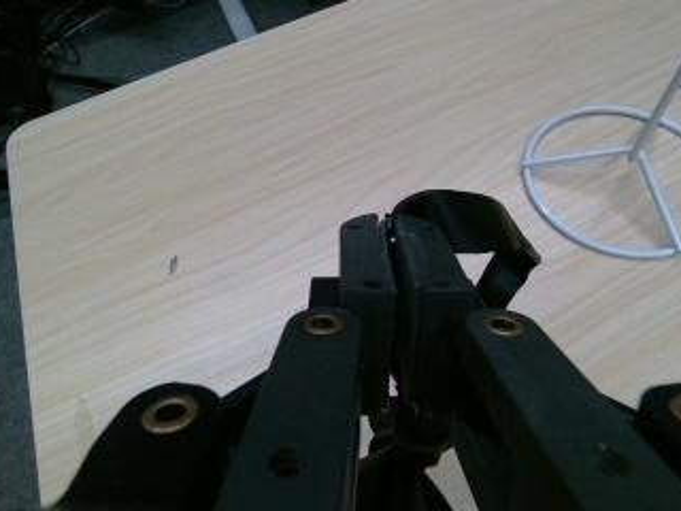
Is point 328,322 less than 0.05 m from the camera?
no

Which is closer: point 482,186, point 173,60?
point 482,186

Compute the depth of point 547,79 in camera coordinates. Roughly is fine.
about 0.39 m

